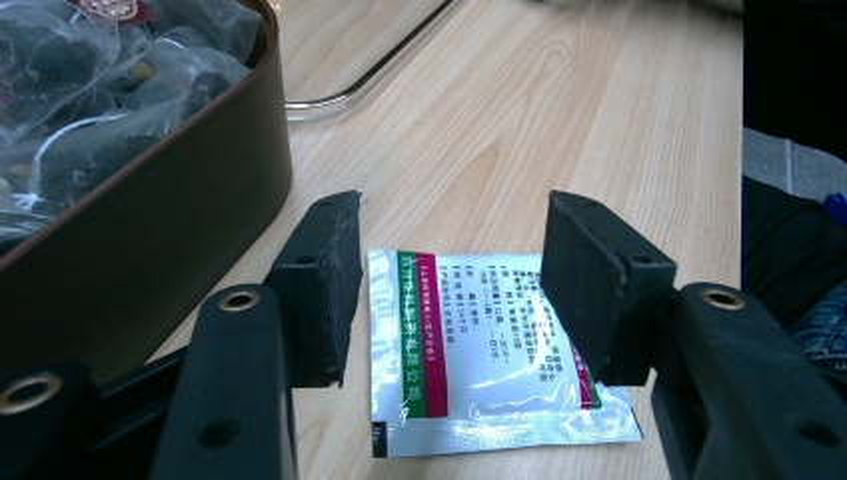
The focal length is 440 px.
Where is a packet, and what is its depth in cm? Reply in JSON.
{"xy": [484, 385], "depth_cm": 14.1}
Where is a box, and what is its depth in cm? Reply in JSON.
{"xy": [110, 275], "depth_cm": 9.9}
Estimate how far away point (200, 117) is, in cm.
10.3
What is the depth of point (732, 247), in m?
0.197
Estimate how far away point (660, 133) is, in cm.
23.9
